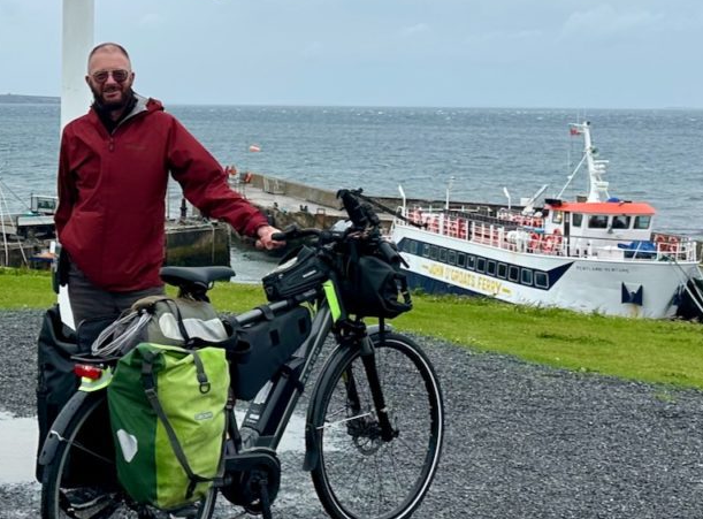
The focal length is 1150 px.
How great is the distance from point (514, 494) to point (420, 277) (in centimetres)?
2876

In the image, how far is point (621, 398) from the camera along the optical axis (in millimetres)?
7945

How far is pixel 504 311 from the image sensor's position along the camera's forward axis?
49.1ft

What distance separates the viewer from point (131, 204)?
472cm

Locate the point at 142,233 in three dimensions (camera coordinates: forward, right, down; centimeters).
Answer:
(477, -87, -11)

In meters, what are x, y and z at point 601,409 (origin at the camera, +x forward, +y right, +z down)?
(7.60, 1.62, 0.97)

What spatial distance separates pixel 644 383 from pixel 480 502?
11.3 feet

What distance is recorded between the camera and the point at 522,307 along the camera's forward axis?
16.3 metres

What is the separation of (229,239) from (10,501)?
133 ft

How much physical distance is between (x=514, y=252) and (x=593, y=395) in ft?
74.6

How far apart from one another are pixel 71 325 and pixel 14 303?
6.64 metres

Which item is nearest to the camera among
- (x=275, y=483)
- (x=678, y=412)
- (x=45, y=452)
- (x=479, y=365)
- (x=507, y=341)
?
(x=45, y=452)

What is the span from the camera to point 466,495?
18.4 feet

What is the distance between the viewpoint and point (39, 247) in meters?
39.2

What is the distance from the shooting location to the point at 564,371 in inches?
352

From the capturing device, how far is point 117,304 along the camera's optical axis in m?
4.88

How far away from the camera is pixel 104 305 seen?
489cm

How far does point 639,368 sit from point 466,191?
229ft

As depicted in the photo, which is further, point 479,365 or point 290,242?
point 479,365

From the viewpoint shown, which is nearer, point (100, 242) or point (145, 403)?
point (145, 403)

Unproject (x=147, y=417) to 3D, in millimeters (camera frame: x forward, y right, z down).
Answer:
(3960, -702, 543)

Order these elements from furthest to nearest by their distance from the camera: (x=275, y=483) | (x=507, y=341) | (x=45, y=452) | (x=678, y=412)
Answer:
(x=507, y=341), (x=678, y=412), (x=275, y=483), (x=45, y=452)

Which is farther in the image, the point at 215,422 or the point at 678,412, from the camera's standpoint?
the point at 678,412
